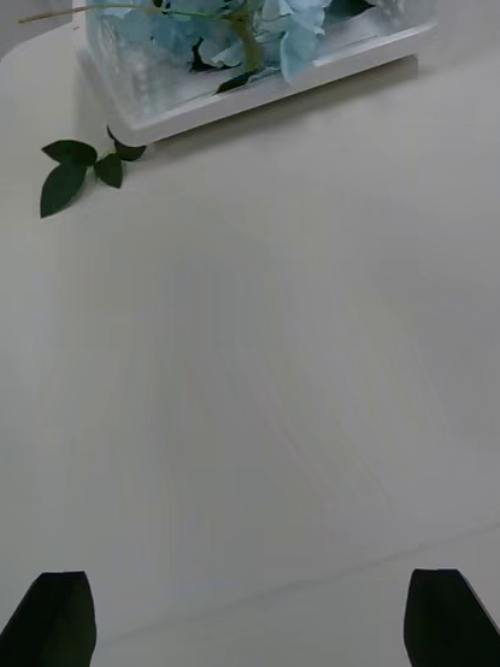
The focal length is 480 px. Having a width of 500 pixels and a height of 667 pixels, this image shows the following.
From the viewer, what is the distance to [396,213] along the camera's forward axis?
41.5cm

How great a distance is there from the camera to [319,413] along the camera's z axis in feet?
1.093

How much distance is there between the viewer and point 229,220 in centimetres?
45.5

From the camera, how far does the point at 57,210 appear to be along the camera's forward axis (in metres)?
0.523

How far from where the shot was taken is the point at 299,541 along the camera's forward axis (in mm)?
291

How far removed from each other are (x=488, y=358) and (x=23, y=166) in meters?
0.564

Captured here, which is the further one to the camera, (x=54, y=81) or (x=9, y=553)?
(x=54, y=81)

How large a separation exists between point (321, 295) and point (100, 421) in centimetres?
20.2

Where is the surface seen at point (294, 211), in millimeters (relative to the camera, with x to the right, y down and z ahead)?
(41, -113, 443)

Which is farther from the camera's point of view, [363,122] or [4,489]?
[363,122]

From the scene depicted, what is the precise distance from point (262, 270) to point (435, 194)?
0.164 m

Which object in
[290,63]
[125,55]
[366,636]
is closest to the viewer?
[366,636]

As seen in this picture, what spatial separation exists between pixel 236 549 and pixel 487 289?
259 mm

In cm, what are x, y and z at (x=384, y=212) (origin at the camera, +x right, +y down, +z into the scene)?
(11.7, -10.5, 41.9)

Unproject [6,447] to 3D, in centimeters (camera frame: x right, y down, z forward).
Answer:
(-19.7, 9.2, 37.4)

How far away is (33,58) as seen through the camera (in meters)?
0.749

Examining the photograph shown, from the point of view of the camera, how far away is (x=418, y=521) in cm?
28.2

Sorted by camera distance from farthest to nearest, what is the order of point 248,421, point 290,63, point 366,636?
point 290,63 → point 248,421 → point 366,636

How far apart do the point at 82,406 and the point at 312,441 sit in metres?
0.188

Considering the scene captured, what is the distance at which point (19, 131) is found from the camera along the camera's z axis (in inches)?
25.08

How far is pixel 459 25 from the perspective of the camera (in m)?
0.541

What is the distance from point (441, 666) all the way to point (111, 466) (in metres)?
0.295

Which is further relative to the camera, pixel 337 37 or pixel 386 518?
pixel 337 37
